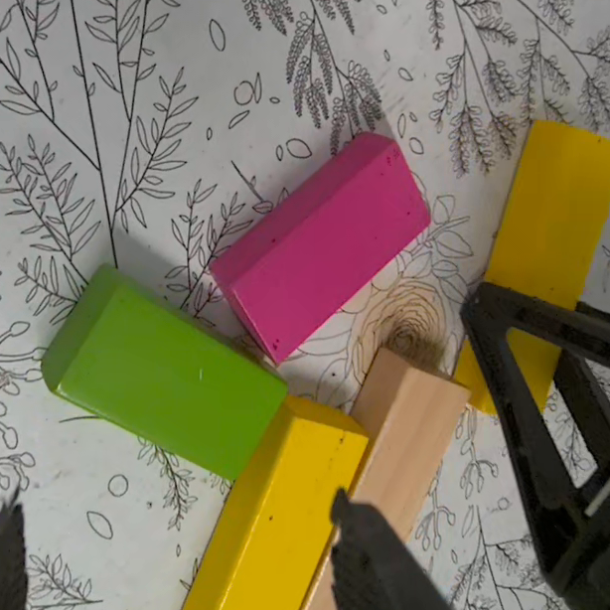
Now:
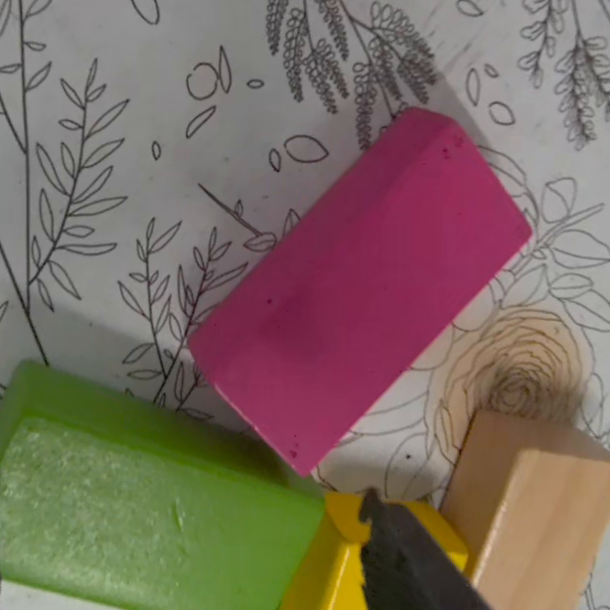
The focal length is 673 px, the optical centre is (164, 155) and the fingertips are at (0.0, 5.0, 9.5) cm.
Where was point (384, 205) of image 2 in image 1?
[344, 192]
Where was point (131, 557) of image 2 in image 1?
[154, 414]
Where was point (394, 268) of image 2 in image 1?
[348, 232]
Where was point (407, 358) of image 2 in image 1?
[344, 298]
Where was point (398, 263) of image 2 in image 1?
[351, 229]
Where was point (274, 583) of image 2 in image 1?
[245, 445]
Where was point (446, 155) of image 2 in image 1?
[388, 163]
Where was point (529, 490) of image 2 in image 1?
[407, 403]
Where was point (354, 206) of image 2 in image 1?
[324, 190]
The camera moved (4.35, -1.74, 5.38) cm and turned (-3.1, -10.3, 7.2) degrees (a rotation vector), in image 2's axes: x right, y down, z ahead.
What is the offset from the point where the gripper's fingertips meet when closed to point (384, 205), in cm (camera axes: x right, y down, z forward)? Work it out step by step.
Match in image 1: (344, 192)
Lens distortion: small
With the camera's turn undone = (344, 192) rotated by (3.1, 10.3, -7.2) degrees = (482, 124)
Disparity in x = 482 - 384 = 98 px
Pixels from centre = 482 - 164 = 318 px
Depth = (focal length × move right - pixels from centre × move ahead) / disparity = (673 × 4.35 - 318 × 5.38) / 98 = (2927.55 - 1710.84) / 98 = 1216.71 / 98 = 12.4 cm
Right of the camera = (x - centre x) × depth / focal length = (384 - 164) × 12.4 / 673 = 4.1 cm
Down from the camera = (y - centre y) × depth / focal length = (205 - 155) × 12.4 / 673 = 0.9 cm
From the fingertips = (right, down, depth) - fingertips = (4.1, 0.9, 12.4) - (0.0, 5.0, 9.5) = (4.1, -4.1, 2.9) cm
If I closed now, would that point be between the fingertips? no
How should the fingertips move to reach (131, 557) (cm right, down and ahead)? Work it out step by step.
Match in image 1: (154, 414)
Lens distortion: small
With the camera's turn undone = (154, 414) rotated by (3.1, 10.3, -7.2) degrees = (305, 369)
Disparity in y = 369 - 557 = -188 px
Pixels from centre = 369 - 155 = 214 px
Depth = (focal length × move down - pixels from centre × move ahead) / disparity = (673 × (-1.74) - 214 × 5.38) / (-188) = (-1171.02 - 1151.32) / (-188) = -2322.34 / (-188) = 12.4 cm
Right of the camera ≈ -0.6 cm
Down from the camera ≈ 7.0 cm
From the fingertips = (right, down, depth) - fingertips = (-0.6, 7.0, 12.4) - (0.0, 5.0, 9.5) = (-0.6, 2.0, 2.9) cm
If I closed now, would that point be between the fingertips? no
